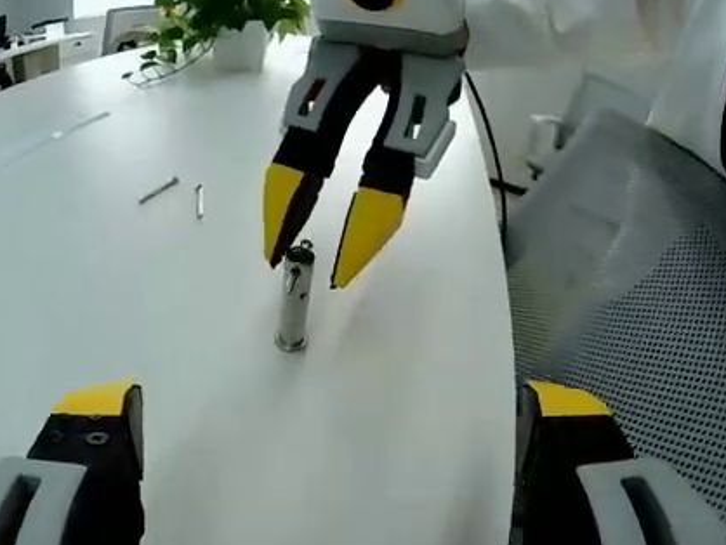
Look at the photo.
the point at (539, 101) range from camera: 204cm
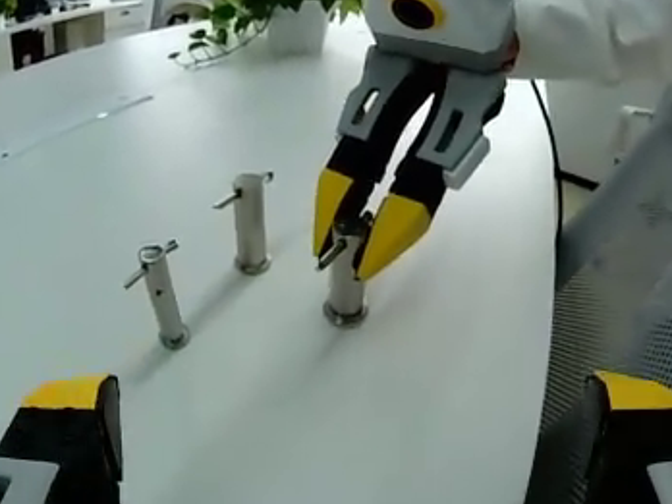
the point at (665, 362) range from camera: 18cm
